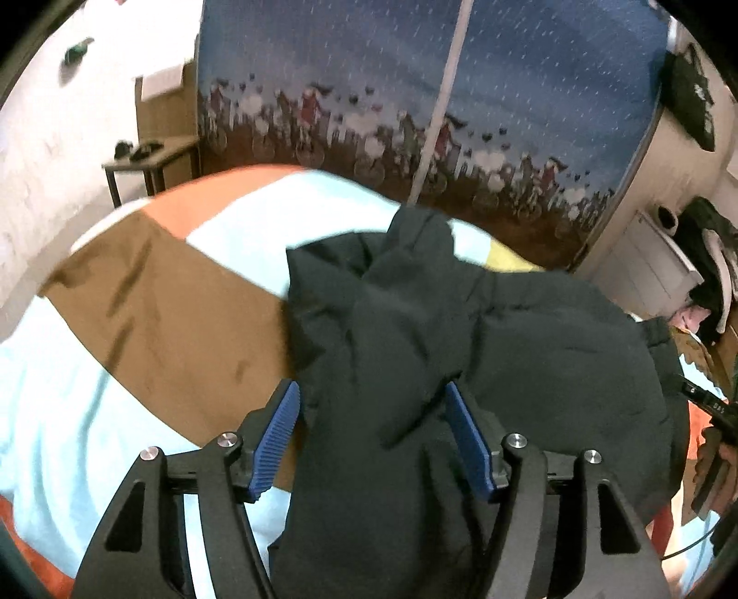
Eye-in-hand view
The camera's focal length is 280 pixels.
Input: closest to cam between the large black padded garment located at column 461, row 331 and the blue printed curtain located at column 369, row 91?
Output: That would be the large black padded garment.
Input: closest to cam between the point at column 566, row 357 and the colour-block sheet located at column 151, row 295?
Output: That would be the point at column 566, row 357.
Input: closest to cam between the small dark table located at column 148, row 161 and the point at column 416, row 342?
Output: That would be the point at column 416, row 342.
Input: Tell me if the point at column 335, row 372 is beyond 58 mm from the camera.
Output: yes
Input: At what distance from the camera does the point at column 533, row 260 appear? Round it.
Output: 97 cm, roughly.
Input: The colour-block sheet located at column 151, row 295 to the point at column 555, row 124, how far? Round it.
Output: About 97 cm.
